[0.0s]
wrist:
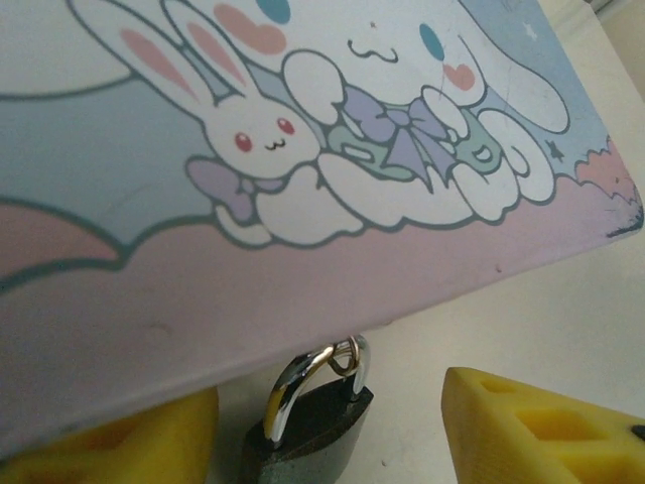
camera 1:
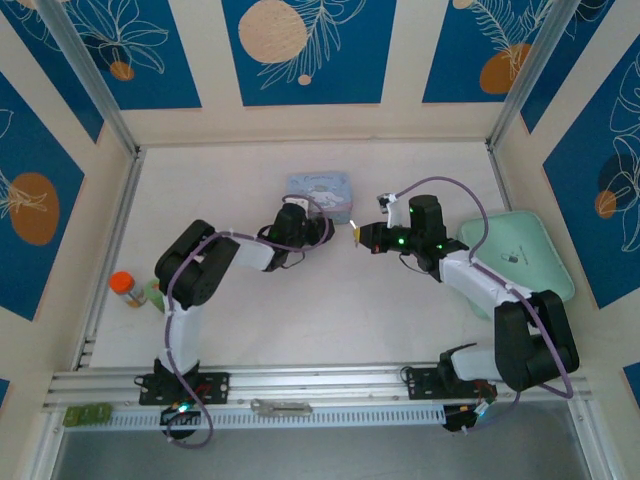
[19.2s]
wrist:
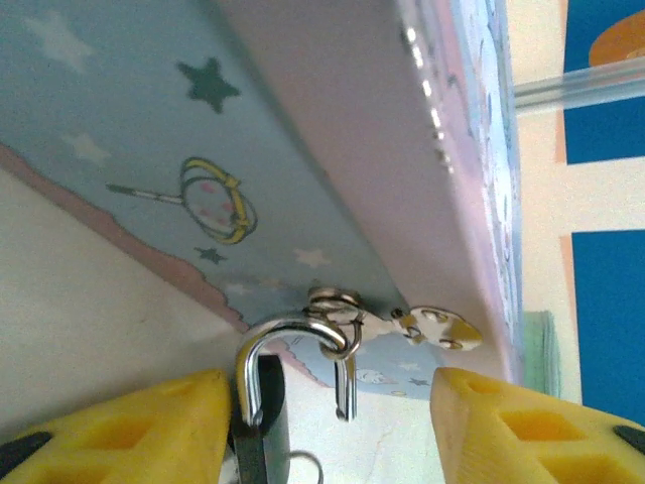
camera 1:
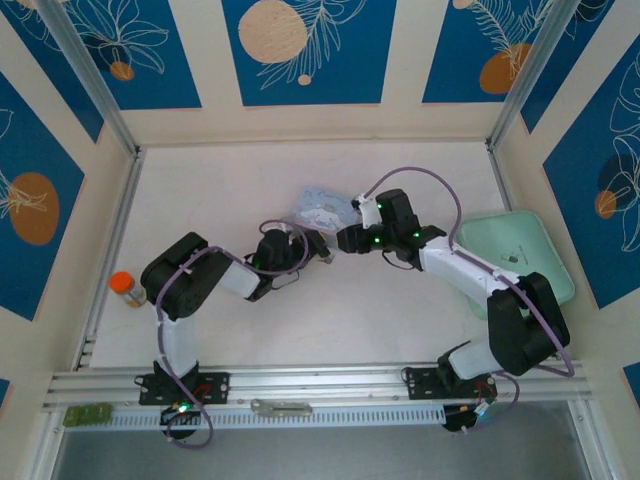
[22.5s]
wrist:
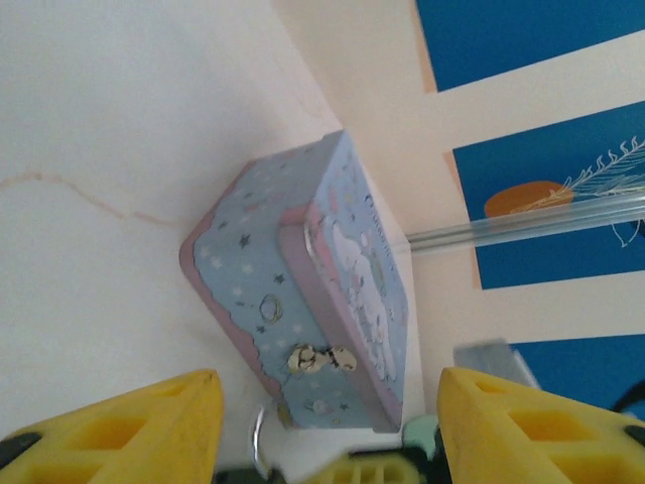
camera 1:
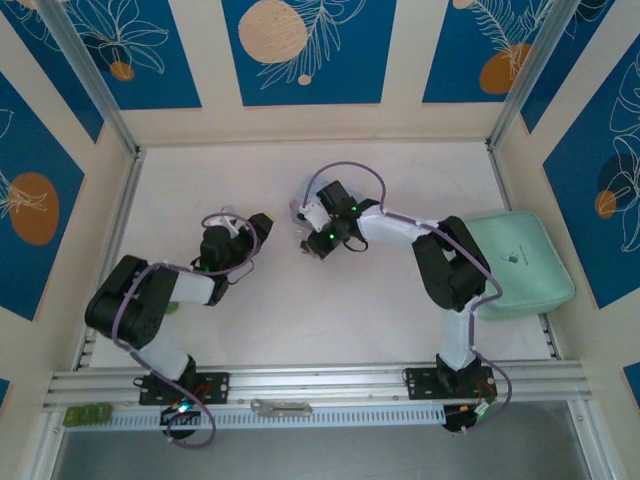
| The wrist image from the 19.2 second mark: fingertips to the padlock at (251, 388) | 18 millimetres to the left / 2 millimetres up / 2 millimetres back |
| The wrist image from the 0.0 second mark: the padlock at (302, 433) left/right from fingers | 6 millimetres to the left |
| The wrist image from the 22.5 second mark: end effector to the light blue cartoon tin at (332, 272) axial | 105 millimetres |
